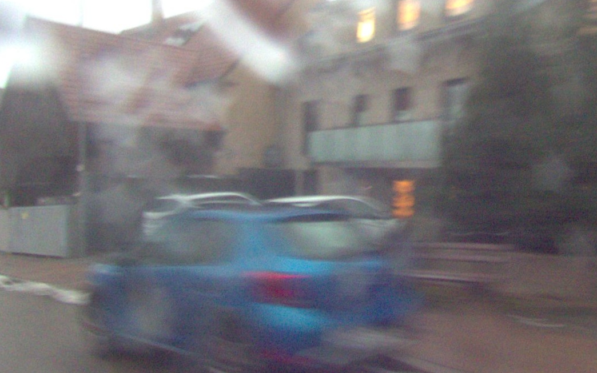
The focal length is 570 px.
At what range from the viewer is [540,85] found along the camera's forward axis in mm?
8375

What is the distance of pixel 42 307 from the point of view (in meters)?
10.5

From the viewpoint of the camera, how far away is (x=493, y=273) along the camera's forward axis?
8182 mm

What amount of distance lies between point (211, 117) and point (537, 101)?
16.5 meters

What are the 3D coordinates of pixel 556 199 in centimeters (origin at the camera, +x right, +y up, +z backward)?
(334, -16, -701)

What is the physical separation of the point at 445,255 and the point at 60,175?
21031mm

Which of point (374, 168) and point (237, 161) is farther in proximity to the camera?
point (237, 161)

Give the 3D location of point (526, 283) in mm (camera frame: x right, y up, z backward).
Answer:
(3256, -1349, -7753)

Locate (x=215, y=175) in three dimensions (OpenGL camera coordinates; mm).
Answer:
(-3029, 405, -22172)

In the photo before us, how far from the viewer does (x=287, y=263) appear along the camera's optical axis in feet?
14.0

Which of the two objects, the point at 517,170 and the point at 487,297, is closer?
the point at 487,297

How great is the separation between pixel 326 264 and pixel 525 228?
14.2 ft

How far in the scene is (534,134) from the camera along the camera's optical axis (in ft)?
24.4

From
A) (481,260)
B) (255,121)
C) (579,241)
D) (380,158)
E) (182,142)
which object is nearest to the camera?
(579,241)

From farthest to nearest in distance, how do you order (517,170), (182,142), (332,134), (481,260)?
(182,142), (332,134), (481,260), (517,170)

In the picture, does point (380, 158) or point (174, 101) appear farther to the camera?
point (174, 101)

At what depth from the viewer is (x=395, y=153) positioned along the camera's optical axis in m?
16.0

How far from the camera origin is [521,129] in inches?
300

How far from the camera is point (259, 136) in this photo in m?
23.3

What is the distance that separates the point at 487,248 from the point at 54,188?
65.5ft

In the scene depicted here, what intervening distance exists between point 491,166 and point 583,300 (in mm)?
2265

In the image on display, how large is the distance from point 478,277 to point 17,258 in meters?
20.4

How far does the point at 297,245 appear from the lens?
438cm
